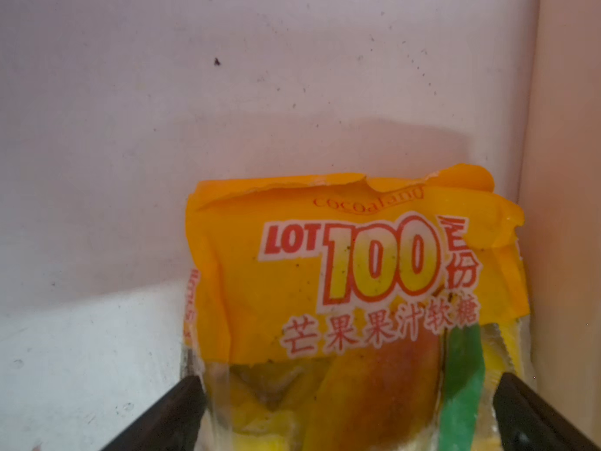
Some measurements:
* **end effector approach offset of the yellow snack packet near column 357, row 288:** 14mm
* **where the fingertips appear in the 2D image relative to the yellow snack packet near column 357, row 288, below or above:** below
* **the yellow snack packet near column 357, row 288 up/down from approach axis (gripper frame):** up: 30mm
